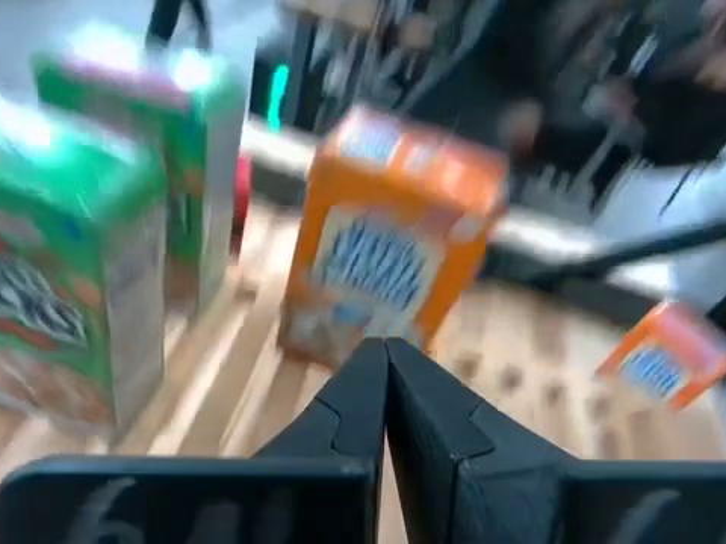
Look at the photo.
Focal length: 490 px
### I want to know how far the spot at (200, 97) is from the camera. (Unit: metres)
0.185 m.

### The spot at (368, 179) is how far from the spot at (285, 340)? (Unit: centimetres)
11.0 cm or so.

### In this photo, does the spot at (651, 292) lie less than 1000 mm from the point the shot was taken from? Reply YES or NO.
YES

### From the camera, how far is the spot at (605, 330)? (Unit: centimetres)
60.6 cm from the camera.

